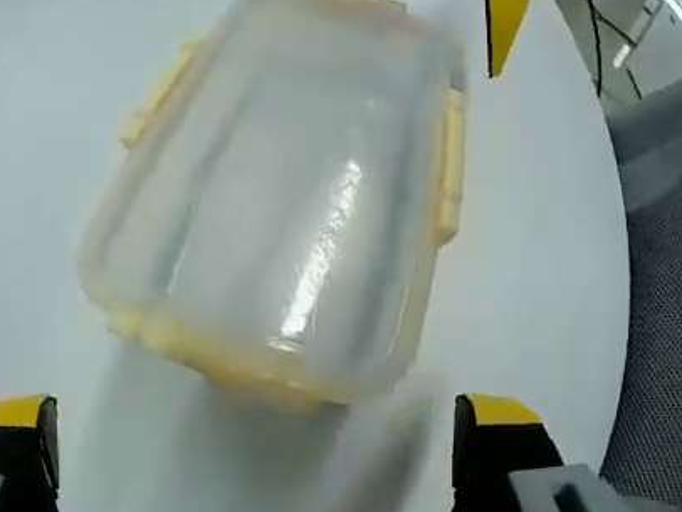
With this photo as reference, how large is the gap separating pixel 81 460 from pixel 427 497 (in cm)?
17.4

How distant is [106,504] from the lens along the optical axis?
0.385ft

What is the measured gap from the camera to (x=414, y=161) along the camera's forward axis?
201mm

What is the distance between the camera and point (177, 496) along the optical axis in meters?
0.128

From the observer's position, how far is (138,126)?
0.109 metres

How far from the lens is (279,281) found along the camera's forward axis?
0.553 feet

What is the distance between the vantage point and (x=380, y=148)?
201 millimetres

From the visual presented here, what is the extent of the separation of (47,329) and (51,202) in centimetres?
8.1

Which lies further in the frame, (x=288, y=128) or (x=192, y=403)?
(x=288, y=128)

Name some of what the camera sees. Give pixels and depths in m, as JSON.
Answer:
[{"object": "latch", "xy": [449, 170], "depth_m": 0.117}, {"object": "food container", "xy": [288, 190], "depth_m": 0.184}]

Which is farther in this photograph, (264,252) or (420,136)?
(420,136)

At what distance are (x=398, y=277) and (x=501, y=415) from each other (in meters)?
0.095

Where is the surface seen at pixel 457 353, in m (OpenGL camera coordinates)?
(0.060, -0.049, -0.169)

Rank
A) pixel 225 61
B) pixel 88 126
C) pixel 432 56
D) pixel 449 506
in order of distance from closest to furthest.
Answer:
pixel 449 506
pixel 88 126
pixel 225 61
pixel 432 56

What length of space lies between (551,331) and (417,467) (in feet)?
0.351

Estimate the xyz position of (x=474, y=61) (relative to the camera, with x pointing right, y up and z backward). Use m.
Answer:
(0.116, 0.153, -0.245)

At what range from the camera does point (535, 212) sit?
204 mm

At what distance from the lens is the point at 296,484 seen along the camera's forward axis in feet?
0.457
